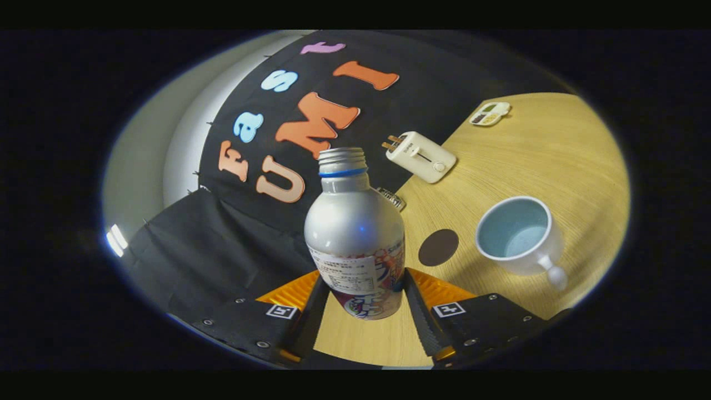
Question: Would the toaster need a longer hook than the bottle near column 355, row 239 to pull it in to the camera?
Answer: Yes

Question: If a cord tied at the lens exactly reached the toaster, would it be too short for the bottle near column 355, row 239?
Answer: No

